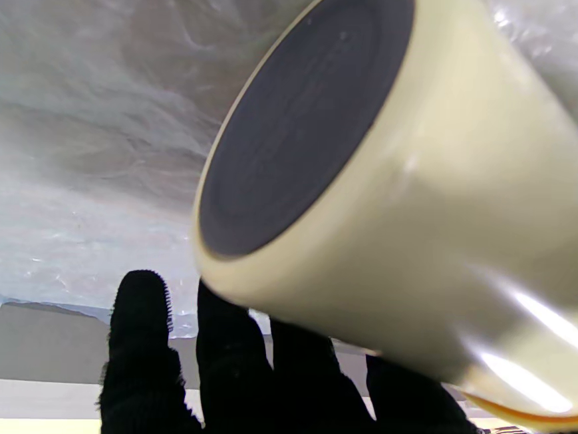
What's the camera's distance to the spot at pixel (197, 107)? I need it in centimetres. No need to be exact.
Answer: ~12 cm
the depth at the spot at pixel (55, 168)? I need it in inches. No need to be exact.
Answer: ~6 in
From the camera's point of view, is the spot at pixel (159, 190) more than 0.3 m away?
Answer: No
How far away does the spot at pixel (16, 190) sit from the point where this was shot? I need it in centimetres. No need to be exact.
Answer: ~18 cm
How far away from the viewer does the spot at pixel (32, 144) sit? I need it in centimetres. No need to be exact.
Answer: ~15 cm
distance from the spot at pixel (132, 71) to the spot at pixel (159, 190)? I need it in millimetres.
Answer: ~70 mm
